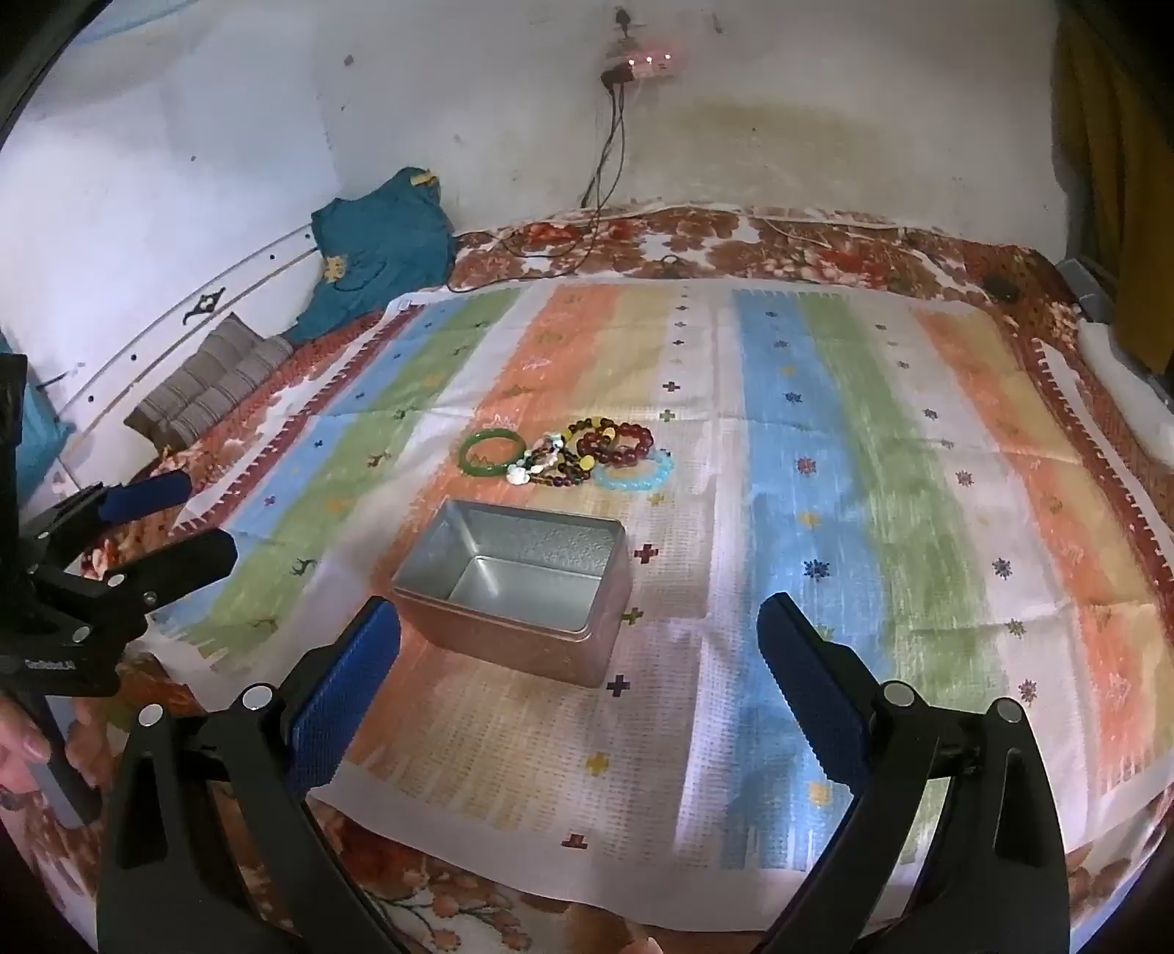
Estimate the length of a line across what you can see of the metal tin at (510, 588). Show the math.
Real span ≈ 11.0 cm
Opposite edges: (492, 662), (530, 510)
Span in the image = sqrt((530 - 492)^2 + (662 - 510)^2) = 157 px
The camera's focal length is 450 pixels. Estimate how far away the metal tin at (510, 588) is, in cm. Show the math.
Depth = focal length * real span / span in the image = 450 * 11.0 / 157 = 31.5 cm
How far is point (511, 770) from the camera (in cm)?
23.0
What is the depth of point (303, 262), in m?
0.996
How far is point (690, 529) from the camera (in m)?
0.362
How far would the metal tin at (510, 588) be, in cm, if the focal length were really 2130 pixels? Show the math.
Depth = focal length * real span / span in the image = 2130 * 11.0 / 157 = 149.2 cm
